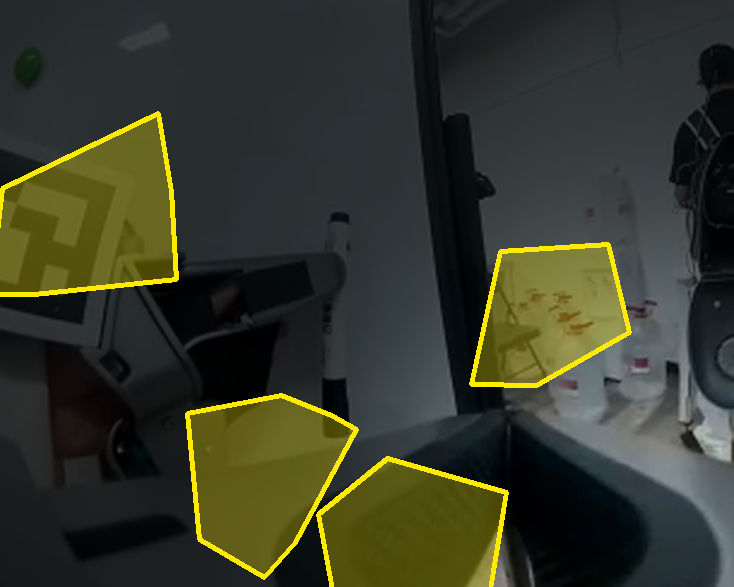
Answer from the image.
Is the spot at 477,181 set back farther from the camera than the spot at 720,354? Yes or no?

no

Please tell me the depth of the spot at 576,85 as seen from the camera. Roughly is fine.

The photo places the spot at 576,85 at a depth of 203 cm.

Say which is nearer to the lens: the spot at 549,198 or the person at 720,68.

When the spot at 549,198 and the person at 720,68 are compared by distance to the camera, the closer is the person at 720,68.

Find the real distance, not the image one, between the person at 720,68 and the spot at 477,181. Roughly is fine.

distance from the person at 720,68 to the spot at 477,181 is roughly 140 cm

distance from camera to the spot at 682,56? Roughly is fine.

Measured from the camera, the spot at 682,56 is 129 cm away.

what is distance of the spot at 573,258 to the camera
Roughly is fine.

Seen from the camera, the spot at 573,258 lies at a depth of 236 cm.

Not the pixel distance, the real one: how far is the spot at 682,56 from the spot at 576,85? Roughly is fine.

A straight line from the spot at 682,56 to the spot at 576,85 would be 82 cm long.

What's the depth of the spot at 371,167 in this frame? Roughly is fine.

The spot at 371,167 has a depth from the camera of 28 cm.

